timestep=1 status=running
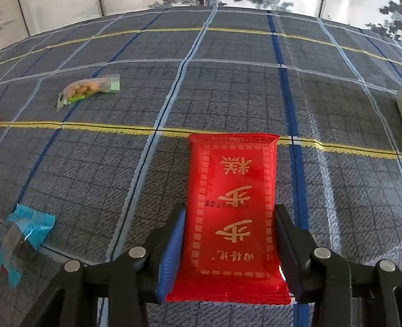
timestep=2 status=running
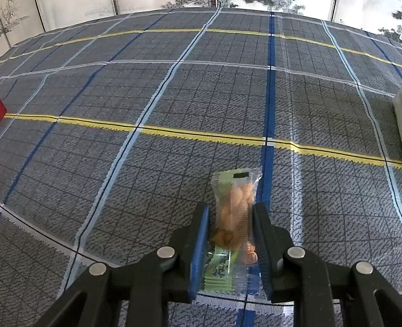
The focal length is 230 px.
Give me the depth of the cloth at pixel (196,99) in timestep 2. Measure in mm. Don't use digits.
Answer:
One hundred ninety-nine millimetres.
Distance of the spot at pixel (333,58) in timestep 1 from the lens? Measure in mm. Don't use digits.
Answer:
Two hundred forty-three millimetres.
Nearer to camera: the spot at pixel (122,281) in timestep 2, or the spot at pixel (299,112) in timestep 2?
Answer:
The spot at pixel (122,281) in timestep 2.
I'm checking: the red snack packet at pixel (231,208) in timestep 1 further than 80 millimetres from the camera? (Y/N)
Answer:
Y.
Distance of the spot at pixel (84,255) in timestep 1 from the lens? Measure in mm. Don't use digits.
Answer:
One hundred nineteen millimetres.
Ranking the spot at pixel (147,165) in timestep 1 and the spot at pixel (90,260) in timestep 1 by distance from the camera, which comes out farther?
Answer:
The spot at pixel (147,165) in timestep 1.
